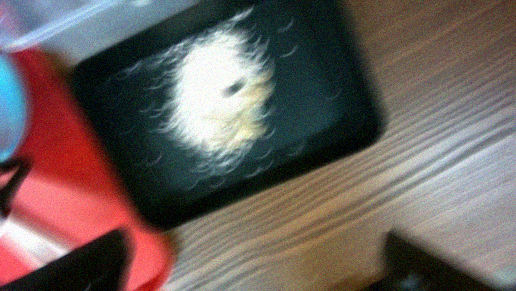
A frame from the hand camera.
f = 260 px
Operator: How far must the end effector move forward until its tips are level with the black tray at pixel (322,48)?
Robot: about 22.2 cm
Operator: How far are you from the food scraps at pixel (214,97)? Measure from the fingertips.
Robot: about 20.9 cm
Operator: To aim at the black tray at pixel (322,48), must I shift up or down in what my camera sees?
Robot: up
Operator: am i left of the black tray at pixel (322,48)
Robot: yep
